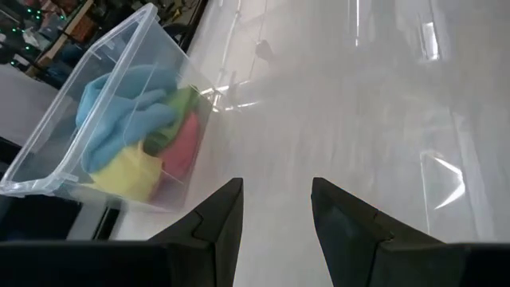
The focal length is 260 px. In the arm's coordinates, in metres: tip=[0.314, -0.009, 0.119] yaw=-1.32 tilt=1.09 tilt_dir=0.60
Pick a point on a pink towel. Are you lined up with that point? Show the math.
Pink towel: pixel (178, 155)
Spot straight below the gripper: (366, 257)
Gap right in the picture ≈ -0.200 m
Gap up in the picture ≈ 0.148 m
Picture right, in the arm's axes = (cos(yaw), sin(yaw)) = (cos(-1.32), sin(-1.32)) = (0.248, -0.969)
Picture up, in the arm's axes = (-sin(yaw), cos(yaw)) = (0.969, 0.248)
Move = gap right × picture right + gap up × picture up = -0.200 × (0.248, -0.969) + 0.148 × (0.969, 0.248) = (0.094, 0.231) m
Target = tip + move = (0.314, -0.009) + (0.094, 0.231) = (0.408, 0.222) m
Distance to move = √(0.094² + 0.231²) = 0.249 m
Lined up (within 0.02 m)? 0.249 ≥ 0.02, so no
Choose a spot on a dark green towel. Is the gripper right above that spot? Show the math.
Dark green towel: pixel (181, 100)
Spot straight below the gripper: (366, 257)
Gap right in the picture ≈ -0.182 m
Gap up in the picture ≈ 0.218 m
Picture right, in the arm's axes = (cos(yaw), sin(yaw)) = (cos(-1.32), sin(-1.32)) = (0.248, -0.969)
Picture up, in the arm's axes = (-sin(yaw), cos(yaw)) = (0.969, 0.248)
Move = gap right × picture right + gap up × picture up = -0.182 × (0.248, -0.969) + 0.218 × (0.969, 0.248) = (0.166, 0.230) m
Target = tip + move = (0.314, -0.009) + (0.166, 0.230) = (0.480, 0.221) m
Distance to move = √(0.166² + 0.230²) = 0.284 m
Lined up (within 0.02 m)? 0.284 ≥ 0.02, so no
